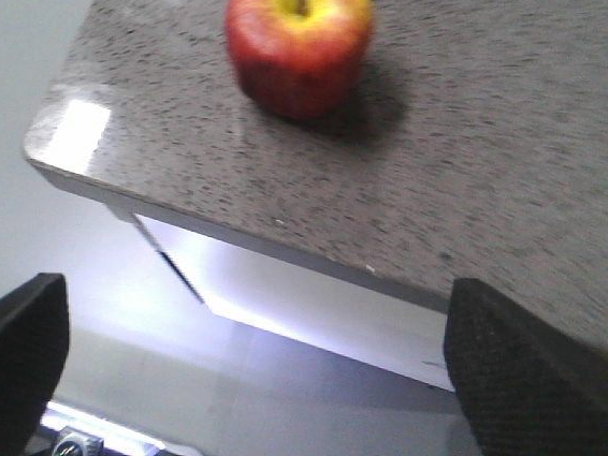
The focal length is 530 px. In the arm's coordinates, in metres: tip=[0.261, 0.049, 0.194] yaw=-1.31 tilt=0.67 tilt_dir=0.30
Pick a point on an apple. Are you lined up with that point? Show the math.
Apple: pixel (299, 10)
Where the gripper would land, going straight down: (265, 344)
Error right in the image ≈ 0.013 m
Error up in the image ≈ 0.135 m
Image right, in the arm's axes = (cos(yaw), sin(yaw)) = (cos(-1.31), sin(-1.31)) = (0.258, -0.966)
Image up, in the arm's axes = (-sin(yaw), cos(yaw)) = (0.966, 0.258)
Move = error right × image right + error up × image up = 0.013 × (0.258, -0.966) + 0.135 × (0.966, 0.258) = (0.134, 0.022) m
New position = tip + move = (0.261, 0.049) + (0.134, 0.022) = (0.395, 0.071) m
Length of the move = √(0.134² + 0.022²) = 0.136 m
Lined up (within 0.02 m)? 0.136 ≥ 0.02, so no
